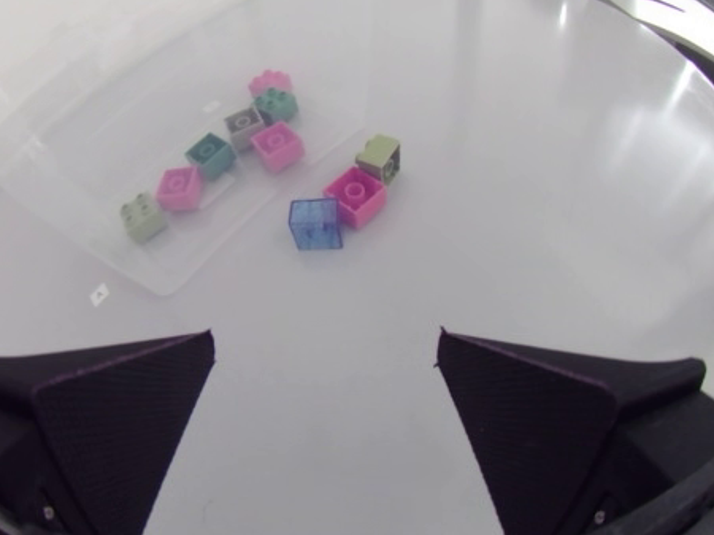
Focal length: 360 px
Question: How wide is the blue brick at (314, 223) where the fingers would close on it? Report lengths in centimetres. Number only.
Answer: 3

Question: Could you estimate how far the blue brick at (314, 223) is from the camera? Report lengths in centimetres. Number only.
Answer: 23

